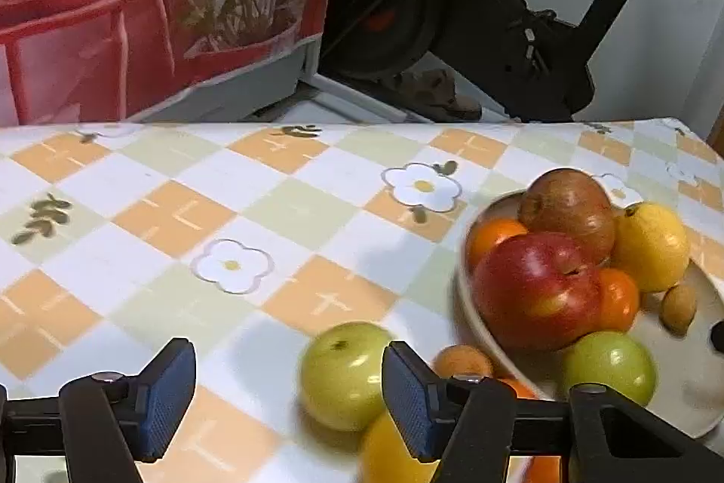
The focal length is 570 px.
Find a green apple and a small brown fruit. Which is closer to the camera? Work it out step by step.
Green apple: at (341, 361), depth ≈ 20.8 cm
Small brown fruit: at (680, 303), depth ≈ 27.0 cm
Compare the depths: 20.8 < 27.0
Answer: green apple
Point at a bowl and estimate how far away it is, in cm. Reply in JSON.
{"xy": [697, 381], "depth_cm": 24.4}
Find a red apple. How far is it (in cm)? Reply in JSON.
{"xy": [538, 293], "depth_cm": 22.5}
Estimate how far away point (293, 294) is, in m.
0.282
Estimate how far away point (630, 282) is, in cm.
25.7
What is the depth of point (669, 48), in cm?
105.9
